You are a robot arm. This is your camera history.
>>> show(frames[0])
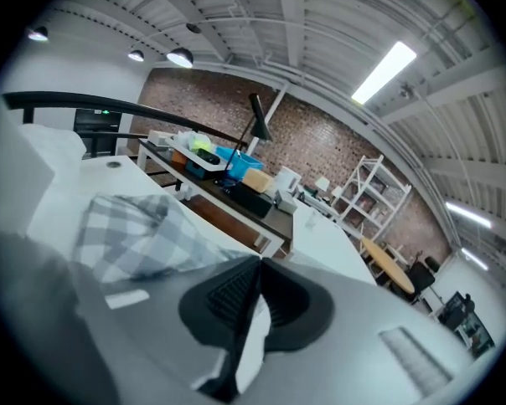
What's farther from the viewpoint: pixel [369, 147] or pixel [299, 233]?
pixel [369, 147]

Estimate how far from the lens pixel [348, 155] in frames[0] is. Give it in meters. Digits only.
2.09

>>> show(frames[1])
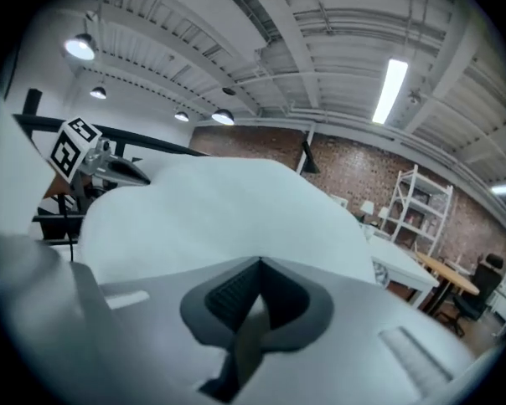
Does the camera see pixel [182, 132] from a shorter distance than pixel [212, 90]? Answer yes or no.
no

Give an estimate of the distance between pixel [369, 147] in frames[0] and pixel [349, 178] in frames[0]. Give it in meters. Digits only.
0.84

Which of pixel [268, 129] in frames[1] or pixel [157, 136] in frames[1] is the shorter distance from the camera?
pixel [268, 129] in frames[1]

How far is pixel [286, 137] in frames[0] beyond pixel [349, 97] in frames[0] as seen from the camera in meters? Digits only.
0.98

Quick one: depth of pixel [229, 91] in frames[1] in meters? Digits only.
2.07

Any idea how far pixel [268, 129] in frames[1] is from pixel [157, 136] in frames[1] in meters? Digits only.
4.92

